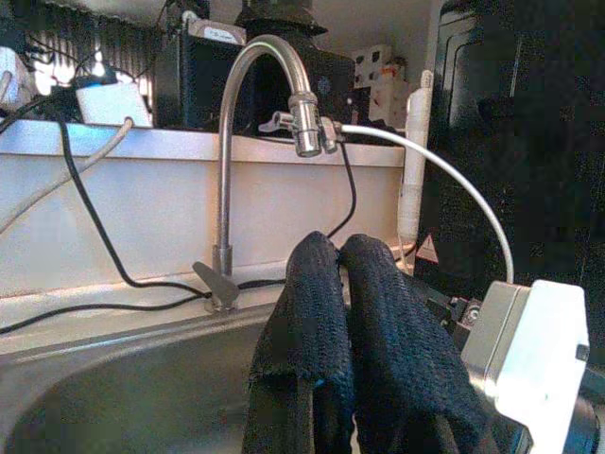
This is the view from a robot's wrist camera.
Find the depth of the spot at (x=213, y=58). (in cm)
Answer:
It's roughly 57.0 centimetres from the lens.
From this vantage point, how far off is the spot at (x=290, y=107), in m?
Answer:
The spot at (x=290, y=107) sits about 0.339 metres away.
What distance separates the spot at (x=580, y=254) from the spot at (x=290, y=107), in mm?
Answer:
Approximately 363 millimetres.
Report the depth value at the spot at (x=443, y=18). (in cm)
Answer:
I'd say 53.6 centimetres.
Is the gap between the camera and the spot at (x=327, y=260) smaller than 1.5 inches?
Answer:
Nope
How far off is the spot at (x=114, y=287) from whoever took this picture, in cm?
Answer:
Around 49.3 centimetres.
